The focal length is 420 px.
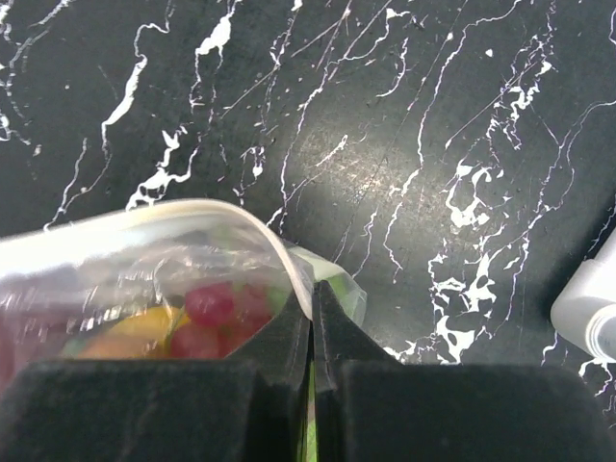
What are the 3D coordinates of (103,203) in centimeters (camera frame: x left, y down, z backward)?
(13.1, -1.8, -26.9)

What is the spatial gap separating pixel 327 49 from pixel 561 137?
159mm

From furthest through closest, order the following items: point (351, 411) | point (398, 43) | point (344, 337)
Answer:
1. point (398, 43)
2. point (344, 337)
3. point (351, 411)

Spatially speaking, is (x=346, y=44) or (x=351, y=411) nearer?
(x=351, y=411)

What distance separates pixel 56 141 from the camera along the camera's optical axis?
26.5 centimetres

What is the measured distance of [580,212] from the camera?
0.267 meters

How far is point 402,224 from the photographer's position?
26.8 centimetres

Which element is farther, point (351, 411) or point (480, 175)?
point (480, 175)

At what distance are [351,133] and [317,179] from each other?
0.036m

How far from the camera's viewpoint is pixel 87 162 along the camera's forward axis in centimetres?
26.6

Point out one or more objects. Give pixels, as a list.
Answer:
- zipper strip (283, 254)

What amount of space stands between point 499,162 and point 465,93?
0.048m

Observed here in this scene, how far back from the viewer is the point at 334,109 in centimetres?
26.2

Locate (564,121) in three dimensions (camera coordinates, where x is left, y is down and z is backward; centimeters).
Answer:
(-16.4, -7.0, -26.1)

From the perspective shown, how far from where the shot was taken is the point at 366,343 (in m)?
0.088

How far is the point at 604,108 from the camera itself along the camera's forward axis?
0.260 metres

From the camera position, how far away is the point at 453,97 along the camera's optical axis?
260 millimetres

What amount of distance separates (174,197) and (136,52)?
0.302 feet
